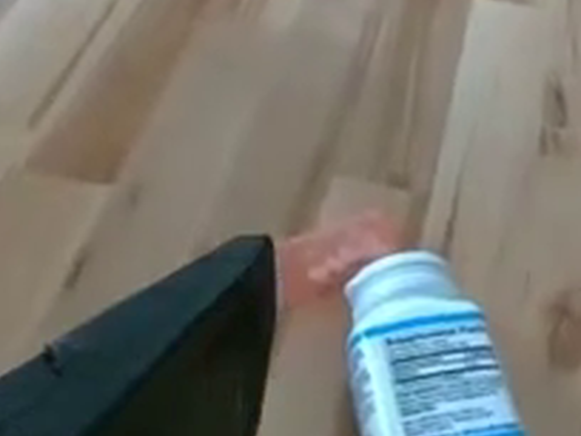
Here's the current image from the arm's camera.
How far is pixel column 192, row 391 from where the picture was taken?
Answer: 8 centimetres
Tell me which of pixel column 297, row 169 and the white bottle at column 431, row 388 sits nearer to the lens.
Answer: the white bottle at column 431, row 388
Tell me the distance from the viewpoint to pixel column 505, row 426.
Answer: 29 centimetres
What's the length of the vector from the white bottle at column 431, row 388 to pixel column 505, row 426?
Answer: 3 centimetres
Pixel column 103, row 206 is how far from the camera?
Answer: 40 centimetres
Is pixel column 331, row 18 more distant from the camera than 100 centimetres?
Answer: nope
